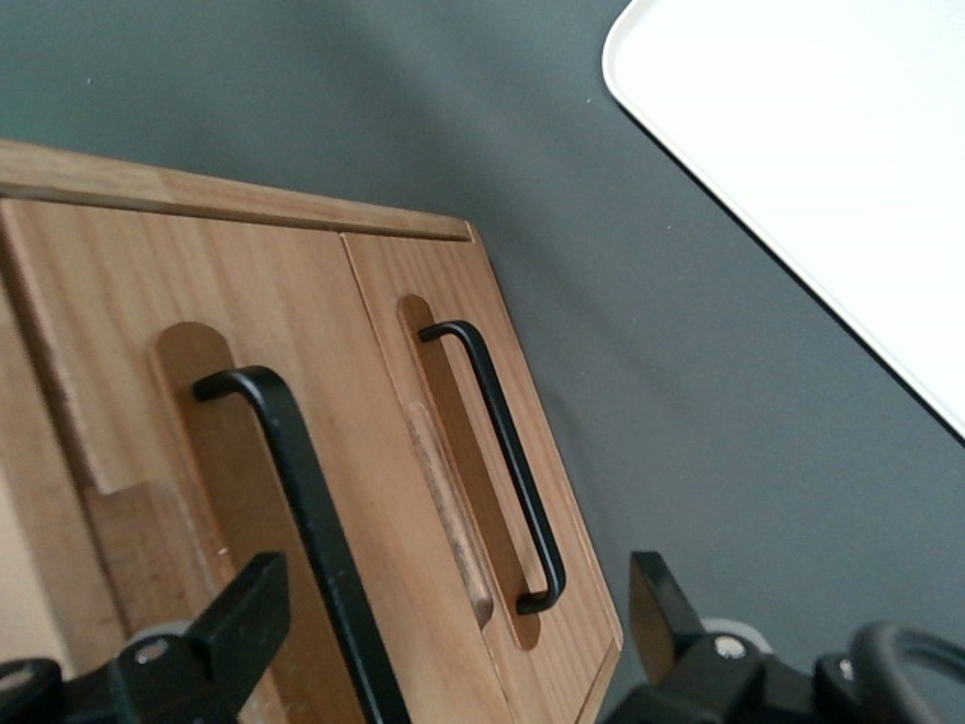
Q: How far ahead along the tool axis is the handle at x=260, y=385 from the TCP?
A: 2.8 cm
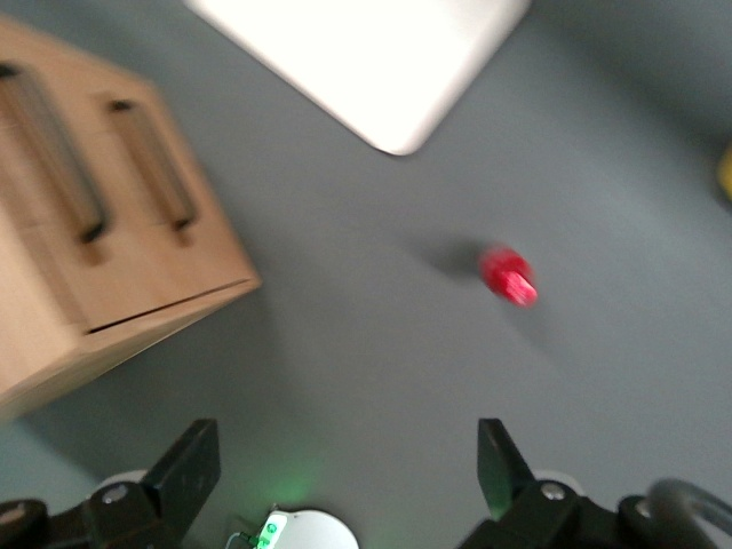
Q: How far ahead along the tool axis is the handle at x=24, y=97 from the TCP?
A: 24.8 cm
